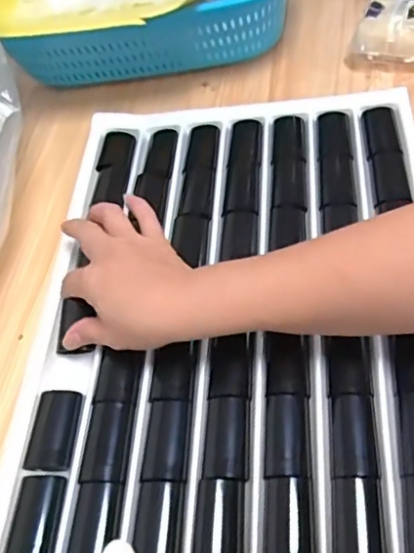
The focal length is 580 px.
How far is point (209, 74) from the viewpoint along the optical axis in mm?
657

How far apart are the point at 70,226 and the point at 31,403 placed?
147 mm

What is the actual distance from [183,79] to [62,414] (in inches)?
15.47

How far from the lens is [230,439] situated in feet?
1.407

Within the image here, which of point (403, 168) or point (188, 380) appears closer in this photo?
point (188, 380)

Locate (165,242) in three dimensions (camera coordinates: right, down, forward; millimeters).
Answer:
(-32, -28, 471)

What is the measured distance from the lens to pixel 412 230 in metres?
0.343

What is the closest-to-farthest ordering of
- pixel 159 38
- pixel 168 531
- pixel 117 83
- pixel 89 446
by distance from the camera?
pixel 168 531 < pixel 89 446 < pixel 159 38 < pixel 117 83

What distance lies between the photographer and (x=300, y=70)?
0.650 meters

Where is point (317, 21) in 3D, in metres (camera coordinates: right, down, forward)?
(0.135, -0.311, 0.674)

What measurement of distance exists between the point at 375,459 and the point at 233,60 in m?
0.460

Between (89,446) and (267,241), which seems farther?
(267,241)

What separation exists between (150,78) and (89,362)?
1.152 feet

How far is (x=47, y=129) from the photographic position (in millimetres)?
677

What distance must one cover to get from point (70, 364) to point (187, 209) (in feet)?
0.560

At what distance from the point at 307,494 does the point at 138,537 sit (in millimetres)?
118

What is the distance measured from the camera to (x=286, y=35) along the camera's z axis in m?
0.669

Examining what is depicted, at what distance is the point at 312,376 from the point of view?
439mm

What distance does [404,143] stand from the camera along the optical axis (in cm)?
52.8

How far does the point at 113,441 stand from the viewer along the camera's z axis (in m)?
0.448

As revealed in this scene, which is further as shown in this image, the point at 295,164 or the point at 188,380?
the point at 295,164

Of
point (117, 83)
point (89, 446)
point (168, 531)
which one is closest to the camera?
point (168, 531)

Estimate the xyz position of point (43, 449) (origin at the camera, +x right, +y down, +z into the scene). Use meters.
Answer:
(-0.122, 0.130, 0.468)
